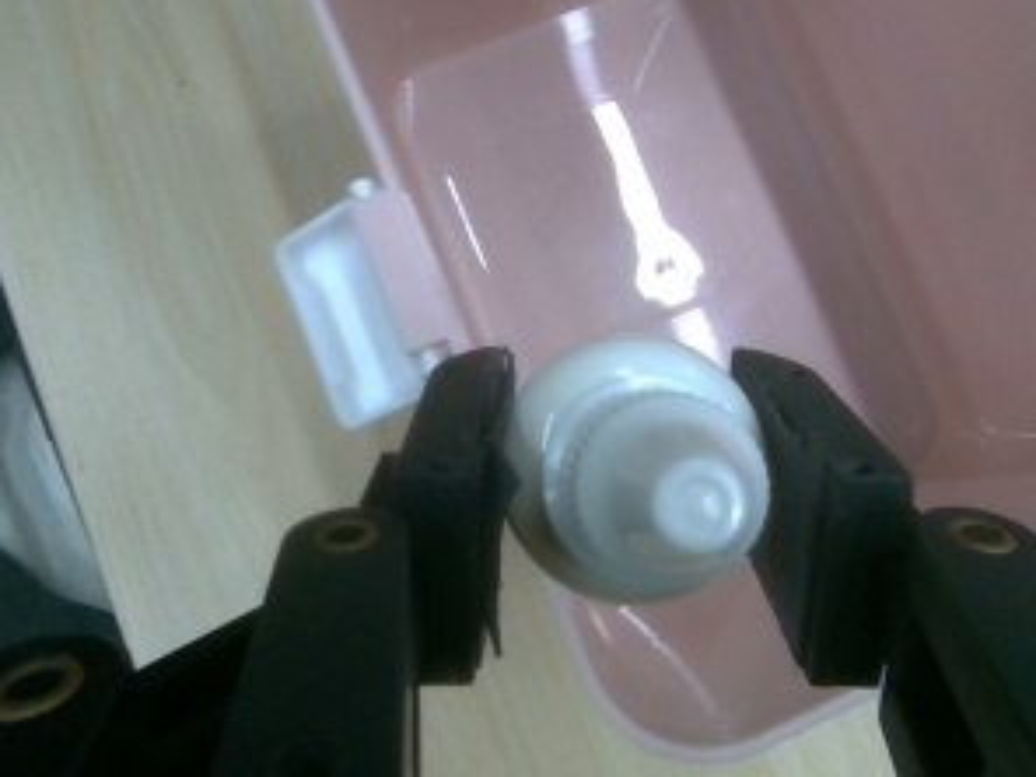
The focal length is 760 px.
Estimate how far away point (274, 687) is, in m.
0.051
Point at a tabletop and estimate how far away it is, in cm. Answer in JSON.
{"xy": [120, 162], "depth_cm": 27.3}
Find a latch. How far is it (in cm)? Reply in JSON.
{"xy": [337, 306], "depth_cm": 16.7}
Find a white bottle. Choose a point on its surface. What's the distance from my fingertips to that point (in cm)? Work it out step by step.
Where the fingertips would meet: at (605, 401), depth ≈ 11.2 cm
White bottle: at (638, 463), depth ≈ 7.5 cm
Ahead = object depth - fingertip depth = 7.5 - 11.2 = -3.7 cm
Right of the fingertips ≈ 0.0 cm
Down from the fingertips ≈ 0.4 cm
Total distance = sqrt(ahead^2 + right^2 + down^2) = sqrt((-3.7)^2 + 0.0^2 + 0.4^2) = 3.7 cm
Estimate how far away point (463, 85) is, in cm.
28.1
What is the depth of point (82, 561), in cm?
35.1
